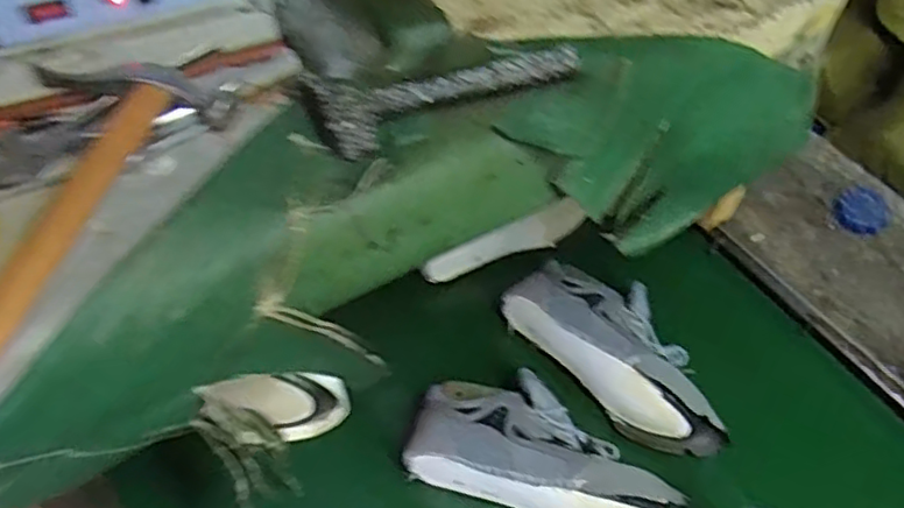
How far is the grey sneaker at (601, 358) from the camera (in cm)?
80.9
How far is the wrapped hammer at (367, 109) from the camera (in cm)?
51.9
